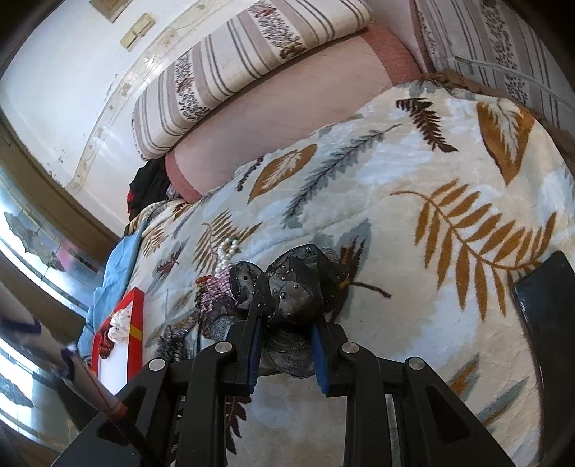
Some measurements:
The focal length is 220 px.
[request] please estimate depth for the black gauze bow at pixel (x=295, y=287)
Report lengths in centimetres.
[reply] 9.9 cm
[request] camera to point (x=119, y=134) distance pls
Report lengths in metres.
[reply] 0.733 m
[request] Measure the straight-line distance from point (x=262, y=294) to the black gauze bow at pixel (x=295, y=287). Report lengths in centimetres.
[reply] 2.0 cm
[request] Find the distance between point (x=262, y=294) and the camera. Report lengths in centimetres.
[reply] 11.0 cm
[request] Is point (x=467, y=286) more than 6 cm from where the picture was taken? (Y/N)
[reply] Y
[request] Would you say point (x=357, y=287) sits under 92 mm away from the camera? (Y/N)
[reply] N
